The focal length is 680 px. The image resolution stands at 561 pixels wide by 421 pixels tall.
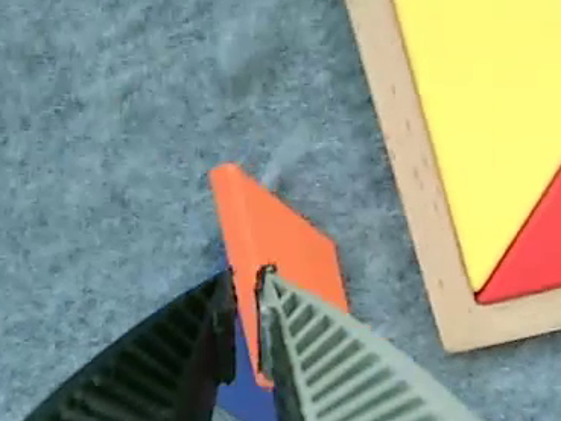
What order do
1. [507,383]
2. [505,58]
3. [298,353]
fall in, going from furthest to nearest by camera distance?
[507,383]
[505,58]
[298,353]

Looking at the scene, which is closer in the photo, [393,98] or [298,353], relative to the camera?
[298,353]

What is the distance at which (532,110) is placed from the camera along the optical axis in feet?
0.465

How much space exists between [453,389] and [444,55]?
77 mm

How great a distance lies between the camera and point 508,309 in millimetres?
151

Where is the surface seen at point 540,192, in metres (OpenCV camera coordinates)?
(0.054, -0.004, 0.145)

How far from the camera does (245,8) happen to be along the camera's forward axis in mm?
156

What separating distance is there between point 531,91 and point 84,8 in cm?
10.3

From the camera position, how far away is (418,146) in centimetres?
14.7

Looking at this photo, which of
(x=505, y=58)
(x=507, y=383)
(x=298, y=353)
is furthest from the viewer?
(x=507, y=383)

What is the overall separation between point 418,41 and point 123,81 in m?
0.070

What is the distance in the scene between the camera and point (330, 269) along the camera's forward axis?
155 millimetres

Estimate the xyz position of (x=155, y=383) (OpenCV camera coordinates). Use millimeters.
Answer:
(-18, 25, 99)

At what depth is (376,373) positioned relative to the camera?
97mm

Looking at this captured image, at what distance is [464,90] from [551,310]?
0.167 feet

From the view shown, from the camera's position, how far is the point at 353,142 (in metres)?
0.157

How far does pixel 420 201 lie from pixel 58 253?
9.1cm

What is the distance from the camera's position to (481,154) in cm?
14.5

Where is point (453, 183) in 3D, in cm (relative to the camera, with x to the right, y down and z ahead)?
(3.7, -0.6, 14.7)

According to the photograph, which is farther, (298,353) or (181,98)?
(181,98)

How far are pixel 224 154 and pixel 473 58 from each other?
0.060 m

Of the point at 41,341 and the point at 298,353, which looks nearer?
the point at 298,353

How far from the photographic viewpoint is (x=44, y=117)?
0.168 meters
